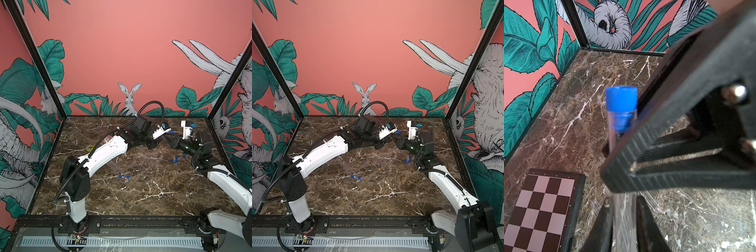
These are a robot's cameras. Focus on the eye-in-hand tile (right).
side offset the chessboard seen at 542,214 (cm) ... 17.0 to the left
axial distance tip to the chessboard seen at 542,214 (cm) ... 12.3
